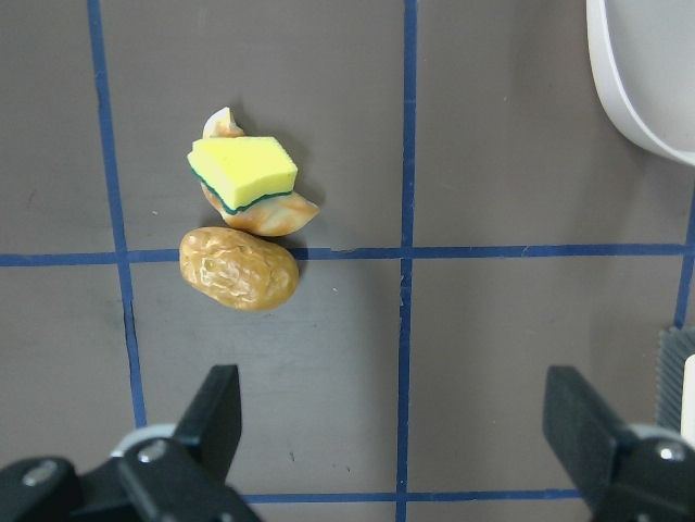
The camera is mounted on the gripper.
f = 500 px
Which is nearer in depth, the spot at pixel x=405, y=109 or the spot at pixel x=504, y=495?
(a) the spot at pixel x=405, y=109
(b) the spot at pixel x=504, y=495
a
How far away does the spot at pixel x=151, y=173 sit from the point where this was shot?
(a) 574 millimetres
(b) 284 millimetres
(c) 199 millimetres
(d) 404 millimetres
d
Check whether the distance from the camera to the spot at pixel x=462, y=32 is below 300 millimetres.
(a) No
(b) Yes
a
